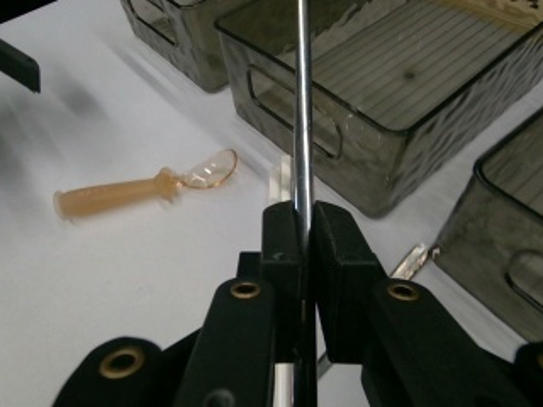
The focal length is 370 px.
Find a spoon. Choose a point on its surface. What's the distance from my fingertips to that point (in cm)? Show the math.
Where the fingertips would meet: at (295, 225), depth ≈ 11.2 cm
Spoon: at (80, 202), depth ≈ 24.9 cm
Ahead = object depth - fingertip depth = 24.9 - 11.2 = 13.7 cm
Right of the fingertips ≈ -13.4 cm
Down from the fingertips ≈ -0.7 cm
Straight-line distance = sqrt(ahead^2 + right^2 + down^2) = sqrt(13.7^2 + (-13.4)^2 + (-0.7)^2) = 19.2 cm
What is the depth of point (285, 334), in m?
0.076
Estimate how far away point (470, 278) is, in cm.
19.0
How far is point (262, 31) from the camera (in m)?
0.274
